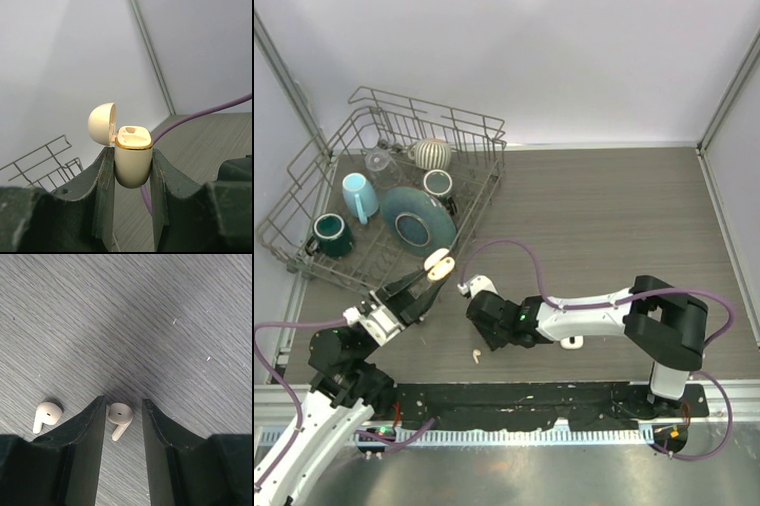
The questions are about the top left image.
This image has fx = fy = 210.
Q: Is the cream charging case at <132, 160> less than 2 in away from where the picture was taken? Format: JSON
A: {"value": false}
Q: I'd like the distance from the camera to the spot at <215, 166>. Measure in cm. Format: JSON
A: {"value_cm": 57}
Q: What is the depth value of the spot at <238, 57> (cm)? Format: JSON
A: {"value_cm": 73}
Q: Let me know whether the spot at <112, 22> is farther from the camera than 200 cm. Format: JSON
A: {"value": false}
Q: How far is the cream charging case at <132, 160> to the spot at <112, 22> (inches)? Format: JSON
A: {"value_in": 35}
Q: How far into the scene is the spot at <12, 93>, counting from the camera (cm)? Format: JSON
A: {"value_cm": 66}
